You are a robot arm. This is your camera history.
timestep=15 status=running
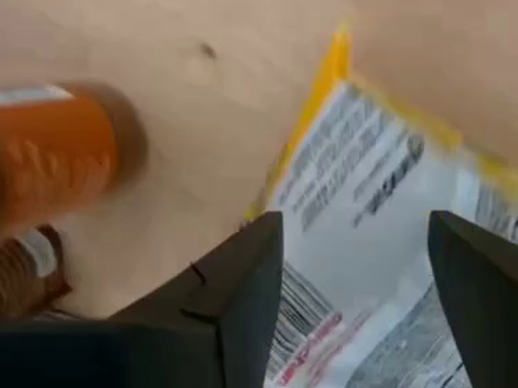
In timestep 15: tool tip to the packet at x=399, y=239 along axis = 0.3 inches.
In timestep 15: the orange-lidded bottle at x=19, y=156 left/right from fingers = Left 3.5 inches.
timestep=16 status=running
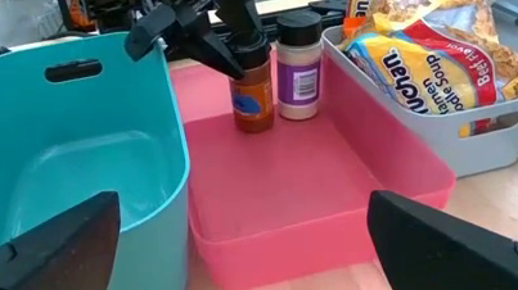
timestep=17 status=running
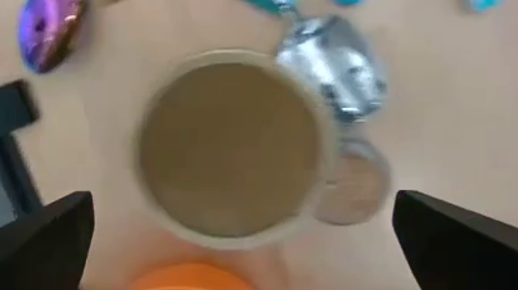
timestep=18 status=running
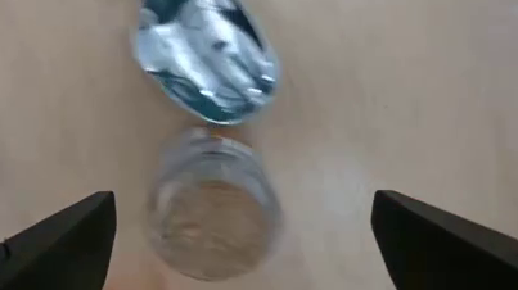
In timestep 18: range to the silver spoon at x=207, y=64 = 5.3 inches.
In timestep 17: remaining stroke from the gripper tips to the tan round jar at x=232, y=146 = 0.4 inches.
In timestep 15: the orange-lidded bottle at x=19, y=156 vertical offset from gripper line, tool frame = Up 0.5 inches.
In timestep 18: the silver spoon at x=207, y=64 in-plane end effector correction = Left 0.4 inches / up 1.2 inches.
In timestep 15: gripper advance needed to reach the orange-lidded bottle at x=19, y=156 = 0.6 inches.
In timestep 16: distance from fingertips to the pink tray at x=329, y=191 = 11.4 inches.
